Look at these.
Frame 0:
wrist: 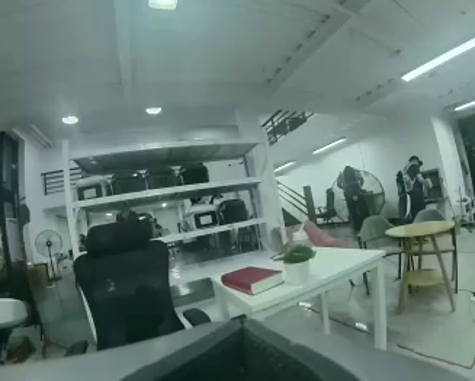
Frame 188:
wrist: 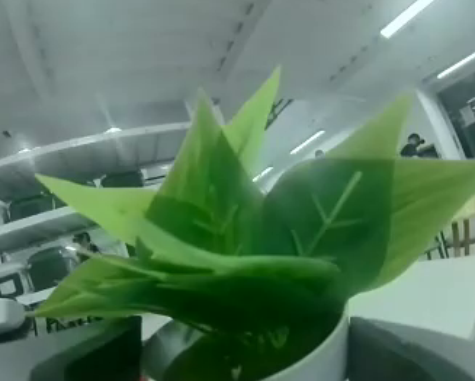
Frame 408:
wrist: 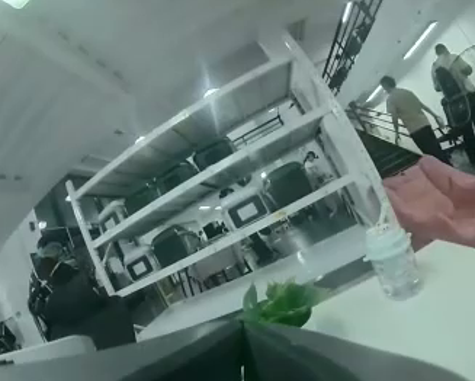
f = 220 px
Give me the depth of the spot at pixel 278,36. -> 187 centimetres
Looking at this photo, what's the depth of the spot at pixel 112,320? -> 66 centimetres
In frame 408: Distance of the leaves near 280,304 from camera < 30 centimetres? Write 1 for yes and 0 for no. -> 0
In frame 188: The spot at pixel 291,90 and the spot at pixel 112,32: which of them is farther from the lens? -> the spot at pixel 291,90
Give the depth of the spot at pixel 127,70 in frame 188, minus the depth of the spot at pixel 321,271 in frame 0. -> 111 centimetres
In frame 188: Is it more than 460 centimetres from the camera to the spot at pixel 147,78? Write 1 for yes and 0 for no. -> 0
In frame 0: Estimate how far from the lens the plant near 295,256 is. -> 78 centimetres
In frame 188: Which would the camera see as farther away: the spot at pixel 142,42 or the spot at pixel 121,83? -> the spot at pixel 121,83
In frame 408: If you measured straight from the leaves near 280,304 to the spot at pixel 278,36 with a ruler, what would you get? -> 226 centimetres
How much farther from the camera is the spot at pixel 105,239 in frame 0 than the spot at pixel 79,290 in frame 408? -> 36 centimetres
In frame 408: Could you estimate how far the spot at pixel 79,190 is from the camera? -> 151 centimetres
